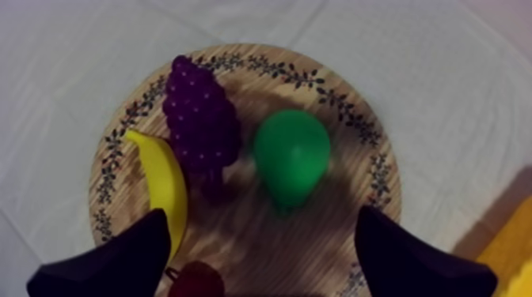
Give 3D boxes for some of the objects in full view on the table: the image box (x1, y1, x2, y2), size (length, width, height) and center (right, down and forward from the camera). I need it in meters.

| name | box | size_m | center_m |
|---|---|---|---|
| yellow object | [125, 130, 188, 262] | [0.123, 0.042, 0.035] | [-0.091, 0.034, 0.269] |

